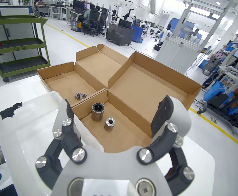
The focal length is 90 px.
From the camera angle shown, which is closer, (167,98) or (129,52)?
(167,98)

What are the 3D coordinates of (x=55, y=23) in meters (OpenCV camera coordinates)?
(-2.679, -3.095, 3.612)

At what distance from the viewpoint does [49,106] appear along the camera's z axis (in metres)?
0.363

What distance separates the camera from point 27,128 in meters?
0.310

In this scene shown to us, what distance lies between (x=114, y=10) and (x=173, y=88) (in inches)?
159.98

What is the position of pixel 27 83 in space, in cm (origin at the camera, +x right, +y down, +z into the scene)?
(-47.7, -5.6, 44.8)

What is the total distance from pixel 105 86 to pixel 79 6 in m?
4.355

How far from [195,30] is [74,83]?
3.011m

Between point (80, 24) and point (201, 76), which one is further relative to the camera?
point (80, 24)

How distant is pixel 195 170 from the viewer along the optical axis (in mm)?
320

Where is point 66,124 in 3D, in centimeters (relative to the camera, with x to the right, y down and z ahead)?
(-4.7, 2.8, 8.2)

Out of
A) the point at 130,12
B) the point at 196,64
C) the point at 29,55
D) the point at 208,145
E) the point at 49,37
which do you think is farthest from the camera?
the point at 196,64

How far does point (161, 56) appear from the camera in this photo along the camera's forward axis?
2494 mm

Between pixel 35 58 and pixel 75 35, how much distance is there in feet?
7.202

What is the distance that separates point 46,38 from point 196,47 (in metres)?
3.788

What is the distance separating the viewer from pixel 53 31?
2839mm

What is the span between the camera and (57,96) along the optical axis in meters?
0.329

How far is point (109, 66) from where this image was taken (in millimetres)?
569

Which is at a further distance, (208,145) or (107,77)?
(208,145)

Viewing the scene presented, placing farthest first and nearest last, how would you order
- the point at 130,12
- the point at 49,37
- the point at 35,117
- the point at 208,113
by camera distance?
1. the point at 130,12
2. the point at 49,37
3. the point at 208,113
4. the point at 35,117

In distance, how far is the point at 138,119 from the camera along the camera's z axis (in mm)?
391

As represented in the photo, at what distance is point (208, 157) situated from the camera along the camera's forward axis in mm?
368

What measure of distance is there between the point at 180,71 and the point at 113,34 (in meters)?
2.484
